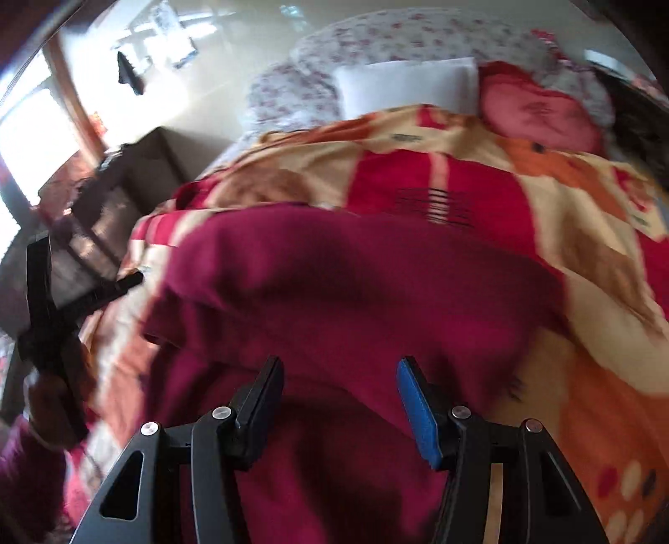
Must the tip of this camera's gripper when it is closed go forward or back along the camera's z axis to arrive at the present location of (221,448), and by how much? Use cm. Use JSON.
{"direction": "back", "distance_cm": 7.1}

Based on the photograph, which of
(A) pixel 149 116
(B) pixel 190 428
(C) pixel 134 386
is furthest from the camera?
(A) pixel 149 116

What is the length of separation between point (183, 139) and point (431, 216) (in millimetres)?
1730

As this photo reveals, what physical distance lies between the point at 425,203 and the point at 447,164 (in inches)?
3.12

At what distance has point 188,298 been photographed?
0.856 ft

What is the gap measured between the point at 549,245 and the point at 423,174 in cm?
19.4

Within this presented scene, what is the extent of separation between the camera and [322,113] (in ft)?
2.16

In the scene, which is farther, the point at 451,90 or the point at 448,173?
the point at 451,90

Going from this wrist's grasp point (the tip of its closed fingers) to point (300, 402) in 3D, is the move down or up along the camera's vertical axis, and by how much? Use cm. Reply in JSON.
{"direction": "down", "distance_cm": 4.0}

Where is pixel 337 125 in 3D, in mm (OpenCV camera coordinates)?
(2, -329, 415)

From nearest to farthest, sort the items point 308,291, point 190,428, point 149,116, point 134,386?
point 190,428, point 308,291, point 134,386, point 149,116

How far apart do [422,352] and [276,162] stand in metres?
0.36

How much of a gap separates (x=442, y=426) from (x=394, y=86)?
28.48 inches

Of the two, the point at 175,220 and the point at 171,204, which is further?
the point at 171,204

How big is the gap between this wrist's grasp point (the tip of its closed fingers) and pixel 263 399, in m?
0.05

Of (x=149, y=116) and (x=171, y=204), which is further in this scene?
(x=149, y=116)

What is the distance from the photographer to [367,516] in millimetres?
120

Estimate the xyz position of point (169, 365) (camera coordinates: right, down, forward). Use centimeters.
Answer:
(-18.7, 7.7, 23.8)

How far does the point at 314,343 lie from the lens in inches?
7.40

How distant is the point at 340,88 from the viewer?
581 millimetres

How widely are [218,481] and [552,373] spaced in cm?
22.1

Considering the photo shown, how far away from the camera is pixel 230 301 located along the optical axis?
0.23m

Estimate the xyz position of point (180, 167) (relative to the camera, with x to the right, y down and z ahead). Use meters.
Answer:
(-1.116, -0.933, 1.431)

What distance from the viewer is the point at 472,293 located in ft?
0.51

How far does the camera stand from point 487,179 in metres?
0.28

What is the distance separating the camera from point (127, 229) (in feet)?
5.80

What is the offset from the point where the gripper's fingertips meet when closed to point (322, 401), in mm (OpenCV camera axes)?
(-11, 37, 44)
